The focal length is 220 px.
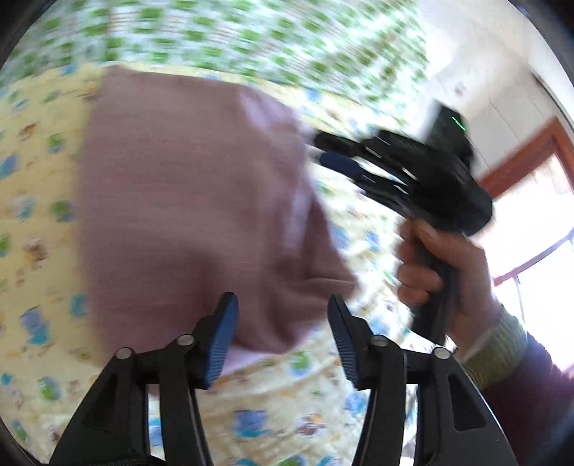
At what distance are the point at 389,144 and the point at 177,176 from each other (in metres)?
0.170

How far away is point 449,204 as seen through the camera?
13.8cm

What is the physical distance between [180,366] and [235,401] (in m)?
0.128

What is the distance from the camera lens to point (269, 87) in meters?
0.345

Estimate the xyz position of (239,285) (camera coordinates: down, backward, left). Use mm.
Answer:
(35, -167, 33)

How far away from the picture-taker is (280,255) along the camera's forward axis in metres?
0.195

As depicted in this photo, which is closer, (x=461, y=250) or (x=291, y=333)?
(x=461, y=250)

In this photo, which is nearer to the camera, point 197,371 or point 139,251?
point 197,371

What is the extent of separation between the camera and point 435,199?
14.9cm

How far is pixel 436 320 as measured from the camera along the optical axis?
126 mm

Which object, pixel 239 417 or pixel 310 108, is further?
pixel 310 108

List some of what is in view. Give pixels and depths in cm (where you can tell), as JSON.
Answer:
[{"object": "wood-framed window", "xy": [531, 179]}, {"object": "yellow bear-print sheet", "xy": [272, 412], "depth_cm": 15.5}, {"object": "small mauve knit garment", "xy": [193, 201], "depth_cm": 16.6}]

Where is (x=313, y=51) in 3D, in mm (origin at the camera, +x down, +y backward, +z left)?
(-375, -317, -61)

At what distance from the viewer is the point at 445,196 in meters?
0.136

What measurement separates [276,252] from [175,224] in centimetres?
8.8

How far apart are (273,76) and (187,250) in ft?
1.283

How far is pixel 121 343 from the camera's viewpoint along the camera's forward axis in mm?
105

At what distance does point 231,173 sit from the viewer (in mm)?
192
